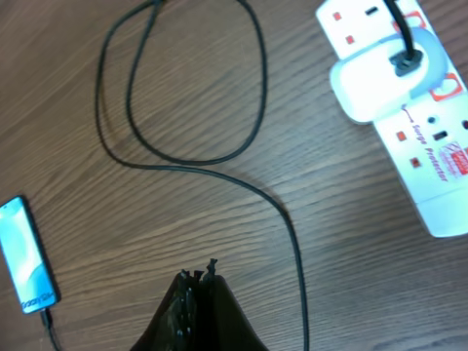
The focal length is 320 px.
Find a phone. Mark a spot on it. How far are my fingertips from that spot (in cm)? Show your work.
Where the fingertips would meet: pixel (206, 290), depth ≈ 9.5 cm
Phone: pixel (13, 223), depth ≈ 44.5 cm
Forward = object depth − fingertip depth = 44.5 − 9.5 = 35.0 cm
Right of the fingertips ≈ -27.4 cm
Down from the fingertips ≈ 3.6 cm
Straight-line distance = √(forward² + right² + down²) = √(35.0² + (-27.4)² + 3.6²) = 44.6 cm
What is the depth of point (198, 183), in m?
0.337
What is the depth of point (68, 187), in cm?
41.1
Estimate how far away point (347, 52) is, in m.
0.249
